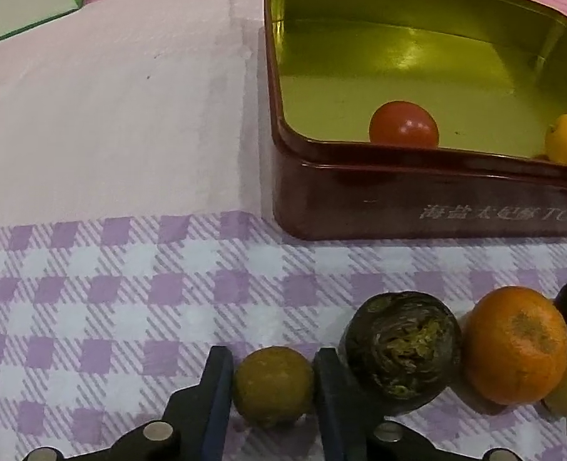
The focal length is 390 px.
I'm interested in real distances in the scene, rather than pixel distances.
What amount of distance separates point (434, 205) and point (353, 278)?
0.133 feet

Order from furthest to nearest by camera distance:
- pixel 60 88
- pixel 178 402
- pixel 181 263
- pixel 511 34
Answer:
pixel 511 34 > pixel 60 88 > pixel 181 263 > pixel 178 402

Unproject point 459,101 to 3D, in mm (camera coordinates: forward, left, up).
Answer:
(204, -104, 78)

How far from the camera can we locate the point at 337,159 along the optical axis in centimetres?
11.5

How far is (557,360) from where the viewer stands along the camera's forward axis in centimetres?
9.8

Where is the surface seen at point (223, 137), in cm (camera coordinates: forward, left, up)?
(17.9, 2.8, 4.4)

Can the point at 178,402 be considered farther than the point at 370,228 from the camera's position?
No

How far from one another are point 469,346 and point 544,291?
6.4 centimetres

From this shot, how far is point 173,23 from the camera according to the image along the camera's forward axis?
242 millimetres

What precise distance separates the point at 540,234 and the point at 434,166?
8.4cm

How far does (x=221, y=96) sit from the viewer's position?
0.196 m

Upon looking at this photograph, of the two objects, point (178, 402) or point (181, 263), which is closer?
point (178, 402)

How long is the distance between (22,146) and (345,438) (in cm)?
21.4

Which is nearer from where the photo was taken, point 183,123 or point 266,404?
point 266,404

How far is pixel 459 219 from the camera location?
0.461 ft

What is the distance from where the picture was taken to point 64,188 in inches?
6.41

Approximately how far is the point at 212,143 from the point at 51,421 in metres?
0.139

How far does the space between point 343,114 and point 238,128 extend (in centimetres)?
5.4

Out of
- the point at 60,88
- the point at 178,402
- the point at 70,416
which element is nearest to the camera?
the point at 178,402

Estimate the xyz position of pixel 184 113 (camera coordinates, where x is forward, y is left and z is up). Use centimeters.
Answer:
(18.8, 5.0, 6.1)

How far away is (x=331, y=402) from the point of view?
3.52 inches

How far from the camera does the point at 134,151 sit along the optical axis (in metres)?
0.175

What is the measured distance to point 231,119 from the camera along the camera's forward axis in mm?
186
